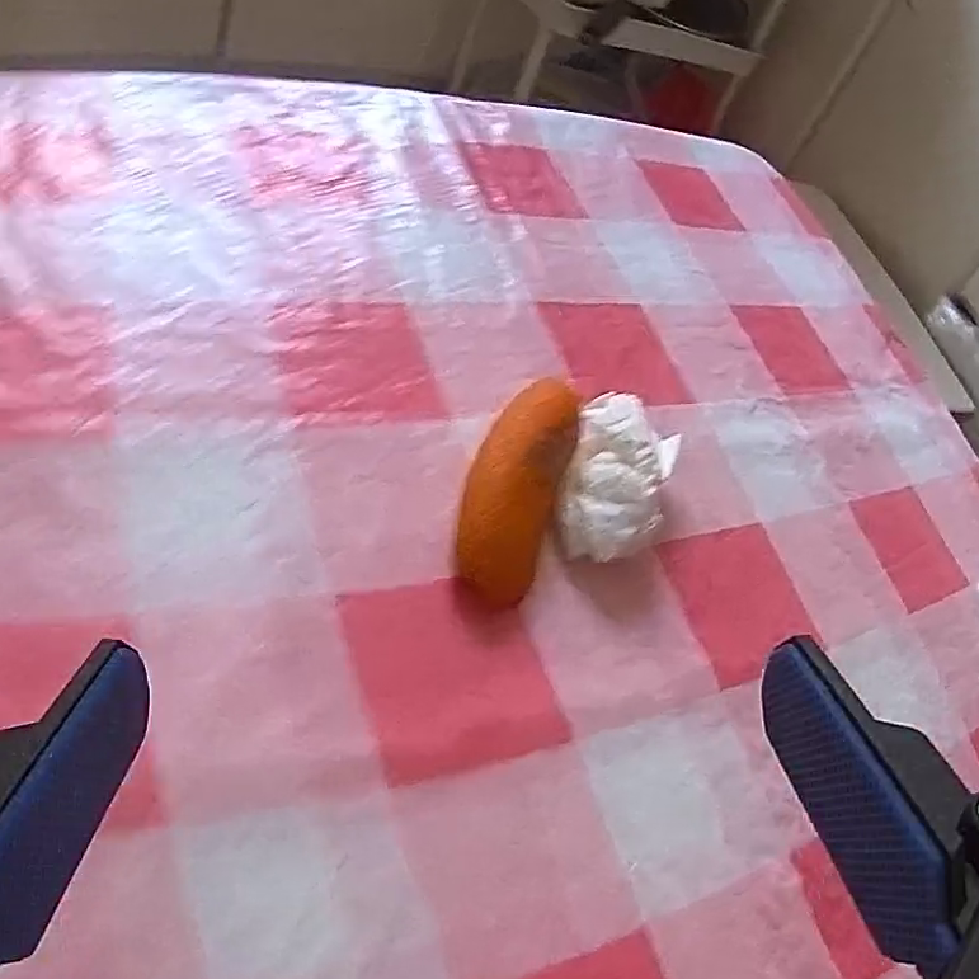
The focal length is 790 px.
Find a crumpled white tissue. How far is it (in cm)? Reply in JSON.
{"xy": [616, 478], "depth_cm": 24.4}
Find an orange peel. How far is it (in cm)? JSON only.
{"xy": [512, 493], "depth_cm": 23.1}
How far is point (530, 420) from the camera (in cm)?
24.4
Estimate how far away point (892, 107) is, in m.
0.836
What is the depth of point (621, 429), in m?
0.259
